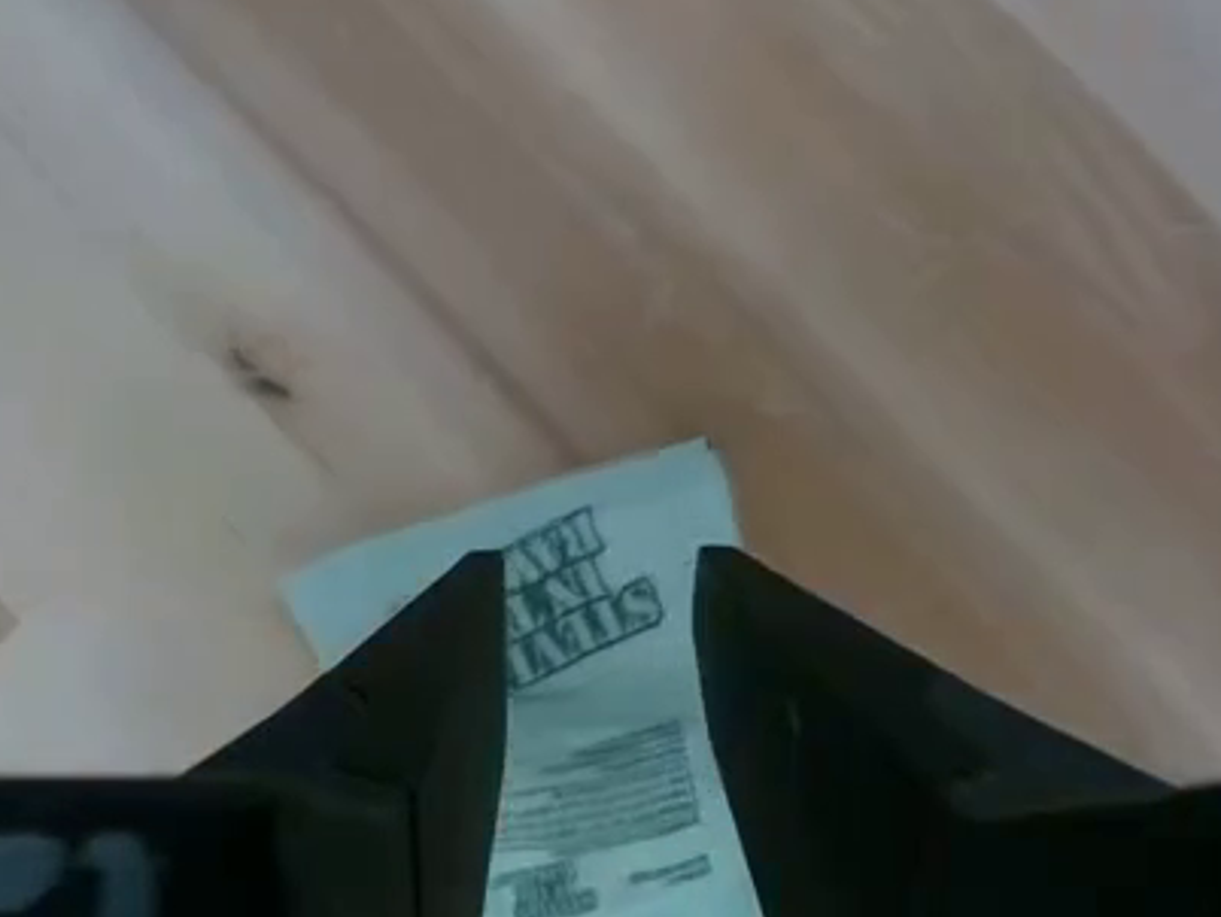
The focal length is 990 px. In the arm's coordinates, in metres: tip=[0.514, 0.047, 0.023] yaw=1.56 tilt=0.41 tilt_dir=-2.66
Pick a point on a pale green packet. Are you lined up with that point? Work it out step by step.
Pale green packet: at (618, 882)
Where the gripper would land: (628, 572)
Gap right in the picture ≈ -0.002 m
Gap up in the picture ≈ -0.041 m
Picture right, in the arm's axes = (cos(yaw), sin(yaw)) = (cos(1.56), sin(1.56)) = (0.011, 1.000)
Picture up, in the arm's axes = (-sin(yaw), cos(yaw)) = (-1.000, 0.011)
Move = gap right × picture right + gap up × picture up = -0.002 × (0.011, 1.000) + (-0.041) × (-1.000, 0.011) = (0.041, -0.002) m
New position = tip + move = (0.514, 0.047) + (0.041, -0.002) = (0.555, 0.045) m
Length of the move = √(0.041² + (-0.002)²) = 0.041 m
Lined up (within 0.02 m)? 0.041 ≥ 0.02, so no
